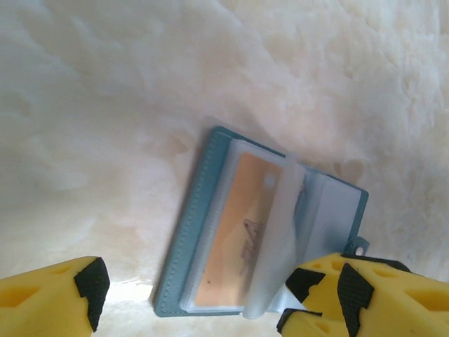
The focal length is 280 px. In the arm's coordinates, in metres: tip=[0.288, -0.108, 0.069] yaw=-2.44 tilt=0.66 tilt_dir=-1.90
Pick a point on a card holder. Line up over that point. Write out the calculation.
Card holder: at (183, 232)
Going straight down, the gripper lands at: (159, 225)
Error right in the image ~ 0.011 m
Error up in the image ~ -0.004 m
Image right, in the arm's axes = (cos(yaw), sin(yaw)) = (cos(-2.44), sin(-2.44)) = (-0.764, -0.645)
Image up, in the arm's axes = (-sin(yaw), cos(yaw)) = (0.645, -0.764)
Move = error right * image right + error up * image up = 0.011 * (-0.764, -0.645) + (-0.004) * (0.645, -0.764) = (-0.011, -0.004) m
Goal = tip + move = (0.288, -0.108) + (-0.011, -0.004) = (0.277, -0.112) m
Distance to move = sqrt((-0.011)**2 + (-0.004)**2) = 0.012 m
Lined up before moving (within 0.02 m)? 0.012 < 0.02, so yes
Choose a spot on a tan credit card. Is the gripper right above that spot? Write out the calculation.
Tan credit card: at (235, 232)
Going straight down, the gripper lands at: (159, 225)
Error right in the image ~ 0.038 m
Error up in the image ~ -0.007 m
Image right, in the arm's axes = (cos(yaw), sin(yaw)) = (cos(-2.44), sin(-2.44)) = (-0.764, -0.645)
Image up, in the arm's axes = (-sin(yaw), cos(yaw)) = (0.645, -0.764)
Move = error right * image right + error up * image up = 0.038 * (-0.764, -0.645) + (-0.007) * (0.645, -0.764) = (-0.034, -0.019) m
Goal = tip + move = (0.288, -0.108) + (-0.034, -0.019) = (0.254, -0.127) m
Distance to move = sqrt((-0.034)**2 + (-0.019)**2) = 0.039 m
Lined up (within 0.02 m)? 0.039 >= 0.02, so no
